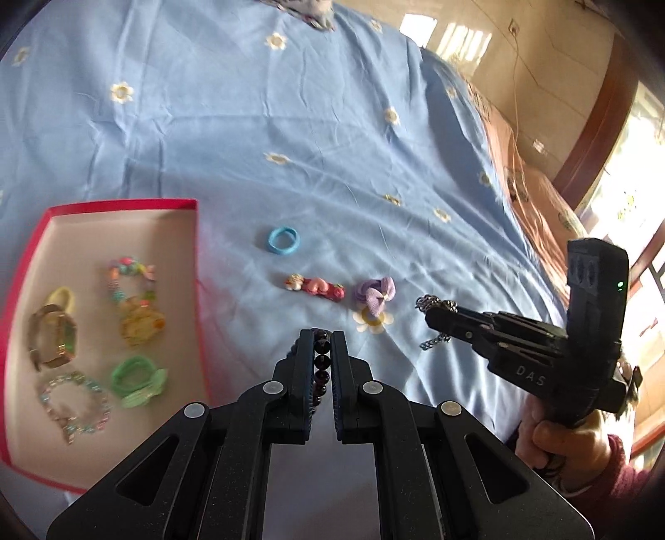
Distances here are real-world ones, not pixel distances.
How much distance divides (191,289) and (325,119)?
43.9 cm

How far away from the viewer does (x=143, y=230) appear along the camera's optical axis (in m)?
0.234

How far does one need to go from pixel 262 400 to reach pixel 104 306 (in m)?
0.202

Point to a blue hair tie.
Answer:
(284, 240)

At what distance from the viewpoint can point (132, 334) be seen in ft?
0.504

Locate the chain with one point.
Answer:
(437,303)

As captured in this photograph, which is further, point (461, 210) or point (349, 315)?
point (461, 210)

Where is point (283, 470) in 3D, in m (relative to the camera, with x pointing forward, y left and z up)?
(0.140, 0.026, -0.139)

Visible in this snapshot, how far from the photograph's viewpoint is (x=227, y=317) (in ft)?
0.696

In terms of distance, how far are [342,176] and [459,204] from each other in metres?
0.347

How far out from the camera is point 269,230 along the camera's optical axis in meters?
0.301

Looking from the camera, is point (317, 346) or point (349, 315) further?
point (349, 315)

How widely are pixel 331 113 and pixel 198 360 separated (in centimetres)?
51.8

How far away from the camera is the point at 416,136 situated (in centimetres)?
57.1

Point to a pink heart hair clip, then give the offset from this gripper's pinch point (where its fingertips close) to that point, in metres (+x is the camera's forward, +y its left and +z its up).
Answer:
[315, 286], offset (0.124, 0.005, 0.022)

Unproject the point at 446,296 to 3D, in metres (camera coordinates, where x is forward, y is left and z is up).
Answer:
(0.310, -0.166, -0.031)

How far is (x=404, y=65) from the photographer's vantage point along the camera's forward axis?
0.512 metres

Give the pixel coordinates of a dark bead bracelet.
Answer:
(321, 366)

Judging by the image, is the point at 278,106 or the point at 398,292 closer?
the point at 398,292

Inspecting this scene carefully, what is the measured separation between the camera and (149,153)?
0.320m

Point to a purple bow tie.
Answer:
(374, 293)

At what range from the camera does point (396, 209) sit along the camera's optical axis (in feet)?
1.288

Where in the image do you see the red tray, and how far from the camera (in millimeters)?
[124, 204], 220 millimeters
